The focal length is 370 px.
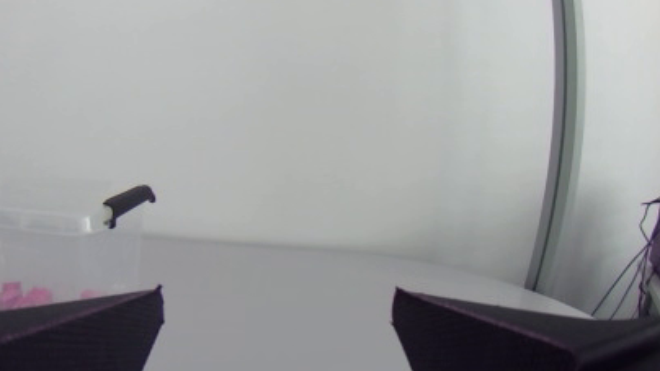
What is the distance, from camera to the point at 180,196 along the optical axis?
2.472ft

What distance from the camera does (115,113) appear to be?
0.701 metres

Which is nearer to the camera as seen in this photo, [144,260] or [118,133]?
[144,260]

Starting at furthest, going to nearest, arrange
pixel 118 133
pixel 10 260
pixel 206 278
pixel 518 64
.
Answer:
pixel 518 64 → pixel 118 133 → pixel 206 278 → pixel 10 260

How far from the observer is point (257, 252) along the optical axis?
2.407 ft

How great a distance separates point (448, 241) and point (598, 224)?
0.558m

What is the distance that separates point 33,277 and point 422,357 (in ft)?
1.124

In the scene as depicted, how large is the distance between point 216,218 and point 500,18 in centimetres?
83.9

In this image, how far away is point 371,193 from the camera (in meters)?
0.814

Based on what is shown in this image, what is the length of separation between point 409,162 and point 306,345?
507mm

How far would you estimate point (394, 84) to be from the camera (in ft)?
2.568

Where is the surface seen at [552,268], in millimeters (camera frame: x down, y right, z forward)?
(156, 449, 632)

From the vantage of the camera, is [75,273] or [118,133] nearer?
[75,273]

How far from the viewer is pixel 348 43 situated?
753 mm

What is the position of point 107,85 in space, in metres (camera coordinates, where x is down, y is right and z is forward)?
(-0.227, -0.479, 0.687)

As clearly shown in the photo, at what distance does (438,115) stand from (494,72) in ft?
0.640

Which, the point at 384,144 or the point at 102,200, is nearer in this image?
the point at 102,200

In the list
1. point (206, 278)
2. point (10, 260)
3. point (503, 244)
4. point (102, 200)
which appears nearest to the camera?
point (10, 260)

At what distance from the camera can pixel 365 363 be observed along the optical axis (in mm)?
392

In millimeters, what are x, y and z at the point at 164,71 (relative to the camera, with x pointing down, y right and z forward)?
(-247, -342, 703)

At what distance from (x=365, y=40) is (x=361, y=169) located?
0.920ft

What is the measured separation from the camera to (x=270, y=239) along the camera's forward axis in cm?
79.7

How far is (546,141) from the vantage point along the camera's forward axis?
0.873m
